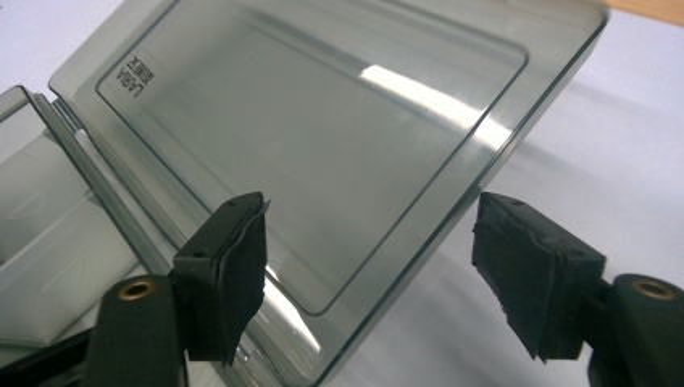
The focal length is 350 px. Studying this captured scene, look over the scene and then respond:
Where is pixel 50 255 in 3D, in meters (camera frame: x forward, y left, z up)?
(0.122, 0.102, -0.022)

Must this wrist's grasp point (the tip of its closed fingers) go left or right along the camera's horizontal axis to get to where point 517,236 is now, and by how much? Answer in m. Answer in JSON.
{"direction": "right", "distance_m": 0.031}

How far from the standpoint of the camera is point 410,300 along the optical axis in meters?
0.123

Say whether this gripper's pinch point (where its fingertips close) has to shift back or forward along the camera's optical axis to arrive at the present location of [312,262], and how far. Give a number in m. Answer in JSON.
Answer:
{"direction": "forward", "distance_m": 0.023}

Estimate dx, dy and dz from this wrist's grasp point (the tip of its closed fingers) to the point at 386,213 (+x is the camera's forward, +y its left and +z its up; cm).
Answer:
(2.7, -0.9, -0.2)

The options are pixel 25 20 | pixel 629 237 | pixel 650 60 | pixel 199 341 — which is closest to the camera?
pixel 199 341

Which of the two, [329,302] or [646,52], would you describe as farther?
[646,52]

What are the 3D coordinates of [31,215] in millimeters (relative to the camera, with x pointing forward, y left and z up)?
(156, 139, -10)

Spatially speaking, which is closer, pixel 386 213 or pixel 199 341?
pixel 199 341

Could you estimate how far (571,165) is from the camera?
13.3cm

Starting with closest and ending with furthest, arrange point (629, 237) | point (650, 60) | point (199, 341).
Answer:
point (199, 341), point (629, 237), point (650, 60)

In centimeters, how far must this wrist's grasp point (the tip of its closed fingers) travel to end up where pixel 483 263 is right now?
3.7

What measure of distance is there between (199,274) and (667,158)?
159 mm

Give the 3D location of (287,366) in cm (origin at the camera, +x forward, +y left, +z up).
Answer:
(12.0, 1.8, -6.0)

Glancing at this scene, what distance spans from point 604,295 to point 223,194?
0.141m

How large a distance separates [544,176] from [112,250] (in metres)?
0.172

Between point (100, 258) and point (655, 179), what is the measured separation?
20.9cm

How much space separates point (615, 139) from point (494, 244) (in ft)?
0.285

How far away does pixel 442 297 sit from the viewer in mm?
121

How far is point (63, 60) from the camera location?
25.3 centimetres

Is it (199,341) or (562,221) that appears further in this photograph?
(562,221)

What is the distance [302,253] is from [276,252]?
0.011m

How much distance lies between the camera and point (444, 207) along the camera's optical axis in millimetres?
132

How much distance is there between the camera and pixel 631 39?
0.507ft

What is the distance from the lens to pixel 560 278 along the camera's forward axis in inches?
2.61

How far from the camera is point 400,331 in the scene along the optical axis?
119mm

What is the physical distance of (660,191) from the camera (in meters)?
0.121
